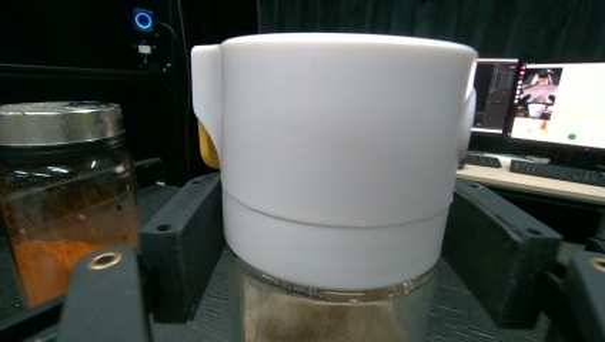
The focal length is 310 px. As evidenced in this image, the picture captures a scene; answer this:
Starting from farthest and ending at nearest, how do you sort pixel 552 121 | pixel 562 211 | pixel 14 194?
pixel 552 121 → pixel 562 211 → pixel 14 194

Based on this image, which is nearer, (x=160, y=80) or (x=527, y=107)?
(x=160, y=80)

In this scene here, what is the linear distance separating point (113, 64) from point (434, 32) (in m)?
1.840

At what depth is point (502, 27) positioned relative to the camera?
1.809 metres

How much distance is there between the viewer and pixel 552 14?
5.563ft

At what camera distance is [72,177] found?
0.409ft

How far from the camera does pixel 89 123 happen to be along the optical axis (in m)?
0.125

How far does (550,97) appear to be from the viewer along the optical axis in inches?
62.88

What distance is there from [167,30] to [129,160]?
1155mm

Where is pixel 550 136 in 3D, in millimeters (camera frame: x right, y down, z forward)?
(1303, -182, 1618)

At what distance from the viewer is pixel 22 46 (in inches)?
32.52

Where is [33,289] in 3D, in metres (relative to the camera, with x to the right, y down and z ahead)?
(-0.120, 0.053, 0.137)

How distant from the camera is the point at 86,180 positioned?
128 mm

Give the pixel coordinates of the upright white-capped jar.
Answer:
(336,185)

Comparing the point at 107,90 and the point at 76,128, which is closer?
the point at 76,128

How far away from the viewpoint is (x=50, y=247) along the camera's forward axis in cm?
12.9

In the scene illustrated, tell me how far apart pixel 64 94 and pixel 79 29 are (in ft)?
0.670

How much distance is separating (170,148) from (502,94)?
173.2 cm
